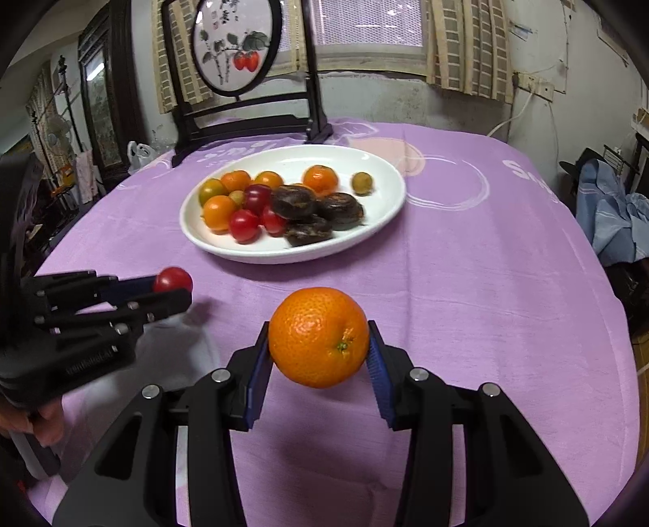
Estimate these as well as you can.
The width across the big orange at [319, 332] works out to 4.2cm.
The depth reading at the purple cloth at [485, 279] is 18.0cm.
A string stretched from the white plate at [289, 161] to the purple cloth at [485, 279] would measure 30.4cm.
